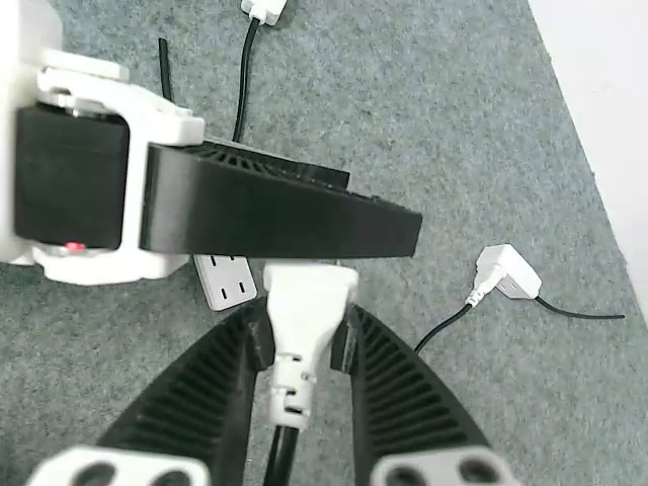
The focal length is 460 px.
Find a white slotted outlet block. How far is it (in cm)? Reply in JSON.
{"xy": [226, 275], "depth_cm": 29.1}
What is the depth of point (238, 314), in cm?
11.7
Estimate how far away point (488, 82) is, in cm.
42.0
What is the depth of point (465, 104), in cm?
40.7
